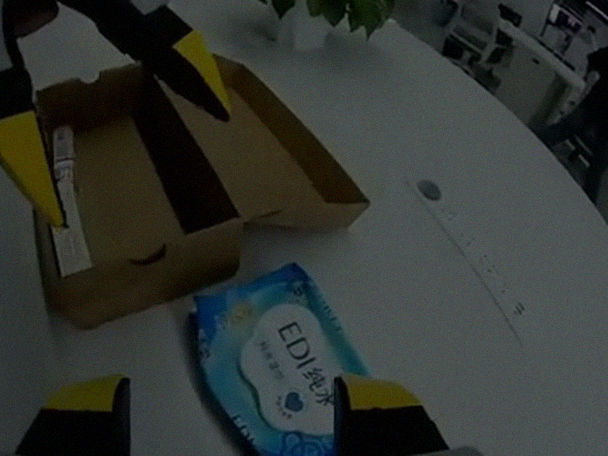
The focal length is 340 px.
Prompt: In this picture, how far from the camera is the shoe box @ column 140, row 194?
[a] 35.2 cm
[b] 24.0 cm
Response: [a]

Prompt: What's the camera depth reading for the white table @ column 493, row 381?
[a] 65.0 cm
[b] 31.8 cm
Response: [b]

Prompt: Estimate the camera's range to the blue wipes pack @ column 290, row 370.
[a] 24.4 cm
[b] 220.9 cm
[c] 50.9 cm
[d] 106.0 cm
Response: [a]

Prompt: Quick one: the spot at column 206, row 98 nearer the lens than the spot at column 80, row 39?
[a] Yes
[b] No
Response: [a]

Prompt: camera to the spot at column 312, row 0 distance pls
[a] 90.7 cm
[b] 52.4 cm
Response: [b]

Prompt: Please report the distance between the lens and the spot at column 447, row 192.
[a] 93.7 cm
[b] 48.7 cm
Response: [b]

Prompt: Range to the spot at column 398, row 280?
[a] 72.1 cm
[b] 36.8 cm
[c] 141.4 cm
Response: [b]

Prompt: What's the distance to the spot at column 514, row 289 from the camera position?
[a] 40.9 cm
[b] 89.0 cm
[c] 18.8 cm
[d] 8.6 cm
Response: [a]

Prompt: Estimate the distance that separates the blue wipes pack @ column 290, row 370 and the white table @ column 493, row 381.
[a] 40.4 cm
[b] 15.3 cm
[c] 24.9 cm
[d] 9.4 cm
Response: [c]

